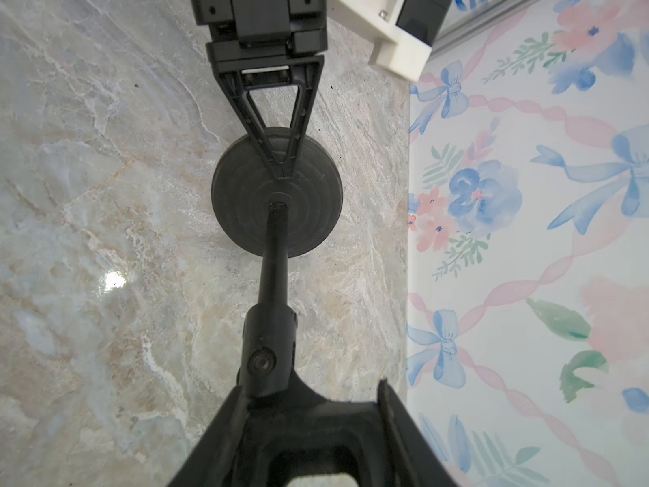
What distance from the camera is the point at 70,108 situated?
0.22 meters

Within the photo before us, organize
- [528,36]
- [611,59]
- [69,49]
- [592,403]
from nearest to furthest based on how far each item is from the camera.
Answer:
[69,49], [592,403], [611,59], [528,36]

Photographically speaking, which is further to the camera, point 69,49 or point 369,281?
point 369,281

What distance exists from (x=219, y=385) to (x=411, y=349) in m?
0.47

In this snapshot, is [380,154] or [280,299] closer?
[280,299]

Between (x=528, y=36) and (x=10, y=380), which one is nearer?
(x=10, y=380)

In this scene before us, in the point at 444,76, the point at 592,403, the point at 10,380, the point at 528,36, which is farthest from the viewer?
the point at 444,76

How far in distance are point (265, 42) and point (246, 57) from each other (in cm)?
1.4

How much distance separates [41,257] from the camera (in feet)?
0.65

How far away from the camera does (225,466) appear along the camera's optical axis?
6.0 cm

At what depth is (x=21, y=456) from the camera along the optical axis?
0.18 metres

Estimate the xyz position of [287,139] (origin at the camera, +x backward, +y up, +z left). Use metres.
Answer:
(-0.203, 0.072, 0.028)

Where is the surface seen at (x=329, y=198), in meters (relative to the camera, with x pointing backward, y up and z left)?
(-0.233, 0.036, -0.003)

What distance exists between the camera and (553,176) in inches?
20.33

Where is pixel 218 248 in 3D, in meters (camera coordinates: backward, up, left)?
(-0.304, -0.006, 0.121)

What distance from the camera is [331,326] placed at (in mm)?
435

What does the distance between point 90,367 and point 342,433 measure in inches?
9.70

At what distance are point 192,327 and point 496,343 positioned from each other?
539 mm

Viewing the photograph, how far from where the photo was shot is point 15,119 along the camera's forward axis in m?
0.19

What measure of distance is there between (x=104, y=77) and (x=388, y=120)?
533mm

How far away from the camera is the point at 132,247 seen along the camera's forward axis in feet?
0.80

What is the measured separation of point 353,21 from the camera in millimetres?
169

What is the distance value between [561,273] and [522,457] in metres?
0.30
